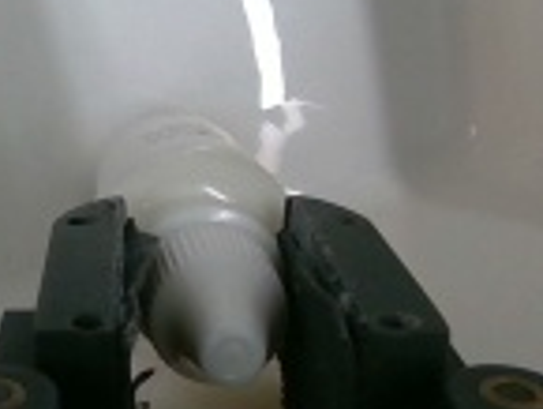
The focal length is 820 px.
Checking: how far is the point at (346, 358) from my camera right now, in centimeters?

roughly 8.0 centimeters

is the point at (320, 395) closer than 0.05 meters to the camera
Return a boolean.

false

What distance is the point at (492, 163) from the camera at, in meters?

roughly 0.183 meters

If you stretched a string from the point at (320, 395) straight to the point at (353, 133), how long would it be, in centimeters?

roughly 9.8 centimeters

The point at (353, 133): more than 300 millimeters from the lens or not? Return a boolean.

false

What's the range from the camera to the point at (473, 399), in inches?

roughly 2.9 inches

